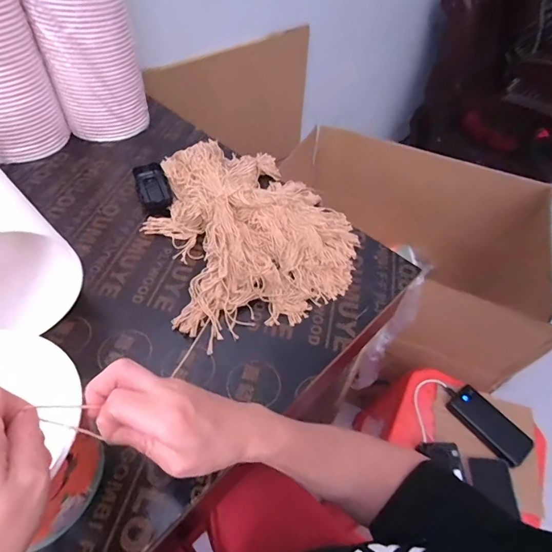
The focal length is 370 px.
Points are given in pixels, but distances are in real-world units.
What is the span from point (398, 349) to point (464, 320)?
0.199m

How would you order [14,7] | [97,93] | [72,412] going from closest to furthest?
1. [72,412]
2. [14,7]
3. [97,93]

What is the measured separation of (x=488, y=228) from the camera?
1.183 m

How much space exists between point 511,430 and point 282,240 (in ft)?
2.013

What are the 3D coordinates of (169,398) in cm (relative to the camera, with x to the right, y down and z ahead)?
(-8.1, 9.3, 28.3)

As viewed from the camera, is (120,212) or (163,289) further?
(120,212)

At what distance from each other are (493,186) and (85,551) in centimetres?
114.2

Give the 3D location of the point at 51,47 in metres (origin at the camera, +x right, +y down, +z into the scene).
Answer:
(-0.376, -0.381, 0.626)

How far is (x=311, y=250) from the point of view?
0.558 meters

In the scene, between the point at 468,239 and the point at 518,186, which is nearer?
the point at 518,186

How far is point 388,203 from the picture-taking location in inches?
53.71

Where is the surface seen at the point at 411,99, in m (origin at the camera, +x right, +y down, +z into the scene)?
(0.600, -0.781, 1.655)

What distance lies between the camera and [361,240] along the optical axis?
61.2cm

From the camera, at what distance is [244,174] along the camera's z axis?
65.6 centimetres

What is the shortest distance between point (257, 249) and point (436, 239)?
3.309 feet

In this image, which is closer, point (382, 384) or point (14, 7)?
point (14, 7)

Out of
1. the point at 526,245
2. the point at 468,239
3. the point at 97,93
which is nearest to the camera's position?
the point at 97,93

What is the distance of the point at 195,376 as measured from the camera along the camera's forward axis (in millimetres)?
451

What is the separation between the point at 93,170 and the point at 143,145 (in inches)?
4.96

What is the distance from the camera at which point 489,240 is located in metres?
1.217

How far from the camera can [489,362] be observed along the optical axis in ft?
2.805

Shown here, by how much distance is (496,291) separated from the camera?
1372mm

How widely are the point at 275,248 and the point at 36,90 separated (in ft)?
1.705
